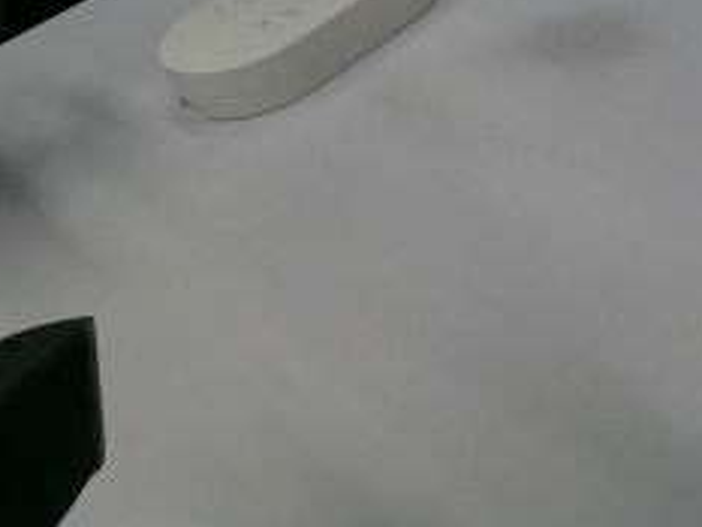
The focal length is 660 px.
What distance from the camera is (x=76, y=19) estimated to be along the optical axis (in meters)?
0.53

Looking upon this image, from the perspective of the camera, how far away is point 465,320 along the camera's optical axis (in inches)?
8.67

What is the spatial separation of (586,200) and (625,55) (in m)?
0.10

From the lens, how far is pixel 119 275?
0.933 ft

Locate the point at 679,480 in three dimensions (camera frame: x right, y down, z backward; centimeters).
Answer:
(8.5, 5.6, -16.6)

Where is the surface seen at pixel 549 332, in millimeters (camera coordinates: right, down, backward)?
(63, 22, -209)

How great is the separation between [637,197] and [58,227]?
0.26 meters

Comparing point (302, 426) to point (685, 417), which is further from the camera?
point (302, 426)

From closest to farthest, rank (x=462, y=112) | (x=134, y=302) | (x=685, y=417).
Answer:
(x=685, y=417)
(x=134, y=302)
(x=462, y=112)

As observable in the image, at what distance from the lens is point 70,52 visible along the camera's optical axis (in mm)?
482

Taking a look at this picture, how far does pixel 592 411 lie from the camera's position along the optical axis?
0.611 feet

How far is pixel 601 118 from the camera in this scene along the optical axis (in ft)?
0.91

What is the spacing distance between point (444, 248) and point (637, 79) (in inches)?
4.92

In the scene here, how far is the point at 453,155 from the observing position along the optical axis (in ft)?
0.94

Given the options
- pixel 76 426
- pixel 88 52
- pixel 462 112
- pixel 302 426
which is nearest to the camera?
pixel 76 426

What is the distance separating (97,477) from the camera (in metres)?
0.21

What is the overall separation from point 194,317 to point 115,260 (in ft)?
0.21

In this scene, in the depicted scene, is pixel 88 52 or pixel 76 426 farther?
pixel 88 52

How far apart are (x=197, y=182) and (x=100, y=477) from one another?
0.507ft

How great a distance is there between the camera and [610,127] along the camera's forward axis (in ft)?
0.89

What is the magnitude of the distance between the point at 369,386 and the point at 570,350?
0.211ft

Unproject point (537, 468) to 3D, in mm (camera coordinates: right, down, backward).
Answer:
(51, 56, -178)
